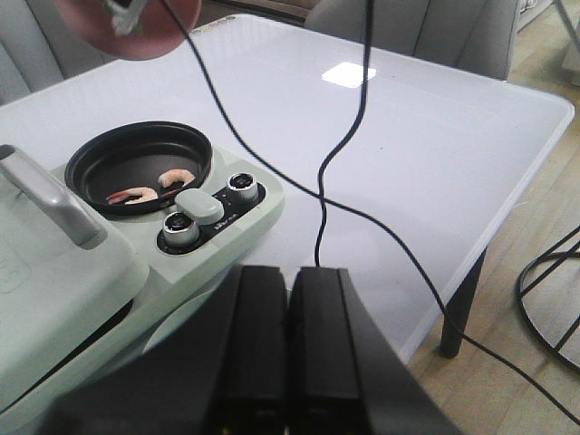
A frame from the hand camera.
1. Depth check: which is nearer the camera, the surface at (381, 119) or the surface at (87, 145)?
The surface at (87, 145).
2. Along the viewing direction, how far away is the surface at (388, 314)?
0.444 m.
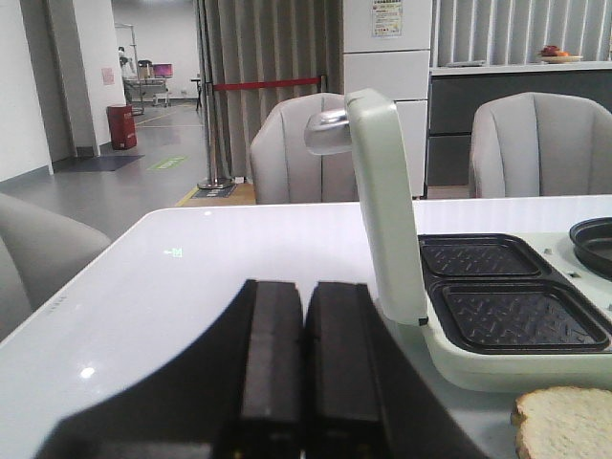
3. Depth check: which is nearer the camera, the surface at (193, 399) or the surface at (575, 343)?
The surface at (193, 399).
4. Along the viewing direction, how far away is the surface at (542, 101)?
1.392 m.
